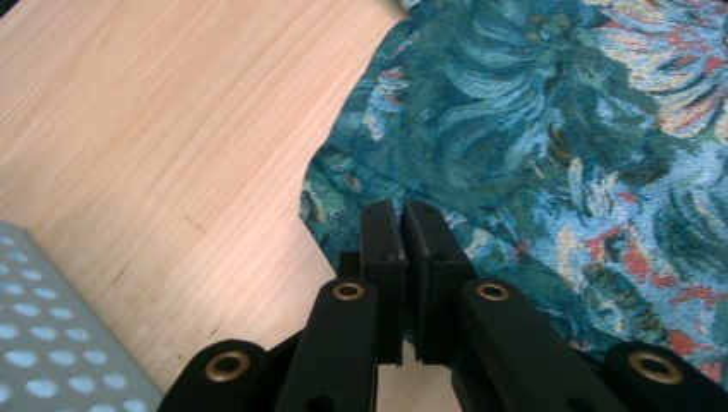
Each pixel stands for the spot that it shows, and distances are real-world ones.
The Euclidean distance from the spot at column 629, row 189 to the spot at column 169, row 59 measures 27.4 centimetres.
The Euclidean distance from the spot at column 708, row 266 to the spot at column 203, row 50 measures 28.7 centimetres.
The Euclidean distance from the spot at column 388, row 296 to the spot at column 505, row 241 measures 10.3 centimetres.
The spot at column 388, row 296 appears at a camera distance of 7.9 centimetres.
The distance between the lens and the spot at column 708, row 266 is 14.6 centimetres.
